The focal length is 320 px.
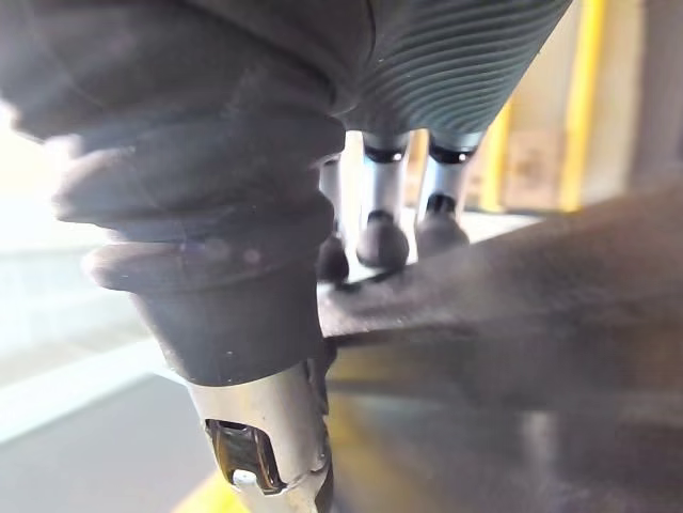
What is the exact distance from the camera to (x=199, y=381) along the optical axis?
78mm

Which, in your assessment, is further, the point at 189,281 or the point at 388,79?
the point at 388,79

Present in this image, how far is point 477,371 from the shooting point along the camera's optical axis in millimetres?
93

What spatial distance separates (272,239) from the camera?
63 mm

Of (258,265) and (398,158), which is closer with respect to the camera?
(258,265)

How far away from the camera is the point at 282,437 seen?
0.09 meters

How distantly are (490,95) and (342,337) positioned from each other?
90 millimetres

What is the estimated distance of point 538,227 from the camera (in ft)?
0.29

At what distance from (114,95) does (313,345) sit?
0.07 metres

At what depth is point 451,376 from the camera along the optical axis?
96mm

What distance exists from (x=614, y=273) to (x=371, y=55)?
2.87 inches

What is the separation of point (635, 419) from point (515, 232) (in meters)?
0.05

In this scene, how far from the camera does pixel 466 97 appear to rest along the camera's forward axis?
99 mm

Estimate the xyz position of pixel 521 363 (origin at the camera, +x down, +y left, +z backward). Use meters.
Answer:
(0.026, -0.051, -0.088)

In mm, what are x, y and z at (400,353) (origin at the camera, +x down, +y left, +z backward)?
(28, -22, -105)

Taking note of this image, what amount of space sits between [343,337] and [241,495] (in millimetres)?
55

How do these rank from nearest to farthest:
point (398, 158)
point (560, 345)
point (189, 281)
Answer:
point (189, 281) < point (560, 345) < point (398, 158)

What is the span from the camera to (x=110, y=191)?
0.05 m

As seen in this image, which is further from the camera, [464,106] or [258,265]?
[464,106]

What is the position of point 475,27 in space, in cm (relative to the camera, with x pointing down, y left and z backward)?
(-5.4, -3.2, -7.3)

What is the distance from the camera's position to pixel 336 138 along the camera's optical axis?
0.07 m

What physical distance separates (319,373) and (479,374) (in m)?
0.05

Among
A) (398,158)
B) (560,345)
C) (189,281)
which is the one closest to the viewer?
(189,281)
